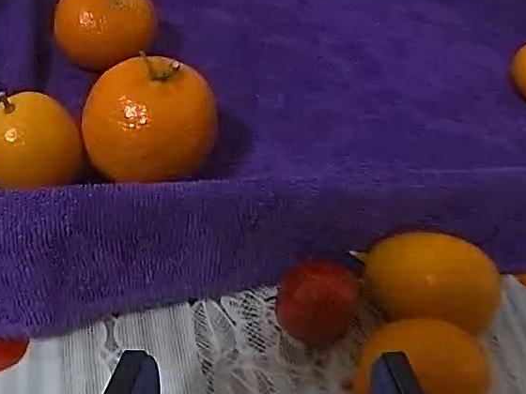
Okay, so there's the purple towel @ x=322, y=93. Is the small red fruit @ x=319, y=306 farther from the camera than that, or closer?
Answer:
closer
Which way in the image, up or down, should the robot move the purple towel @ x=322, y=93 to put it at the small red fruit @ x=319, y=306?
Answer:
down
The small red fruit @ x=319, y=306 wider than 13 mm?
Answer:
yes
